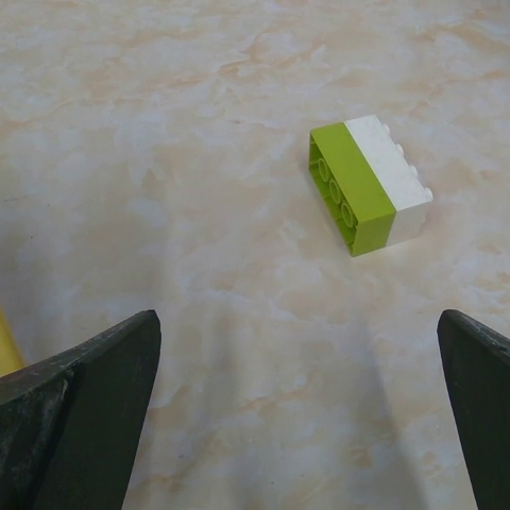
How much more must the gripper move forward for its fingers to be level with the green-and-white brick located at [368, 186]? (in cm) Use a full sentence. To be level with the green-and-white brick located at [368, 186], the gripper must still advance 9.0 cm.
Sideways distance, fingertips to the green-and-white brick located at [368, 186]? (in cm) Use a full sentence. The left/right gap between the gripper fingers and the green-and-white brick located at [368, 186] measures 3.0 cm to the right.
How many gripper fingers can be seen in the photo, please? There are two gripper fingers in view.
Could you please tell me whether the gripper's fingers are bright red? No, they are black.
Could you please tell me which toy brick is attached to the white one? The lime green brick.
